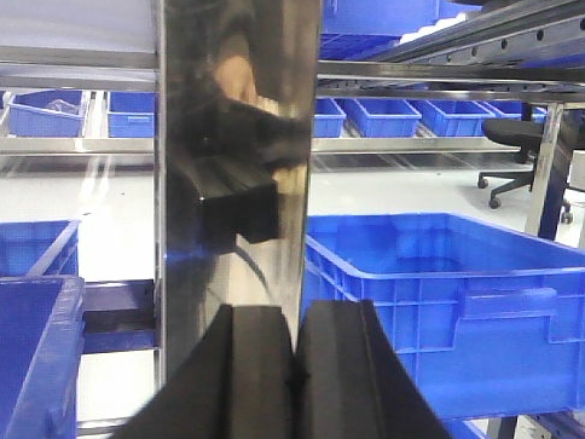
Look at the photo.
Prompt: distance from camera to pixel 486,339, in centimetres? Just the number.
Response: 62.4

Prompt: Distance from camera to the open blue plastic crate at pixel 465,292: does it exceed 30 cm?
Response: yes

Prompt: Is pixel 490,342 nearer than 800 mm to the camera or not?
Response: yes

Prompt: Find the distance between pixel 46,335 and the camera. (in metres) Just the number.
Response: 0.364

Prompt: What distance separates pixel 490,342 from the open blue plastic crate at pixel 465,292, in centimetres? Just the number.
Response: 6.6

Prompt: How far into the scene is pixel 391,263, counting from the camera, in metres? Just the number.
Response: 1.011

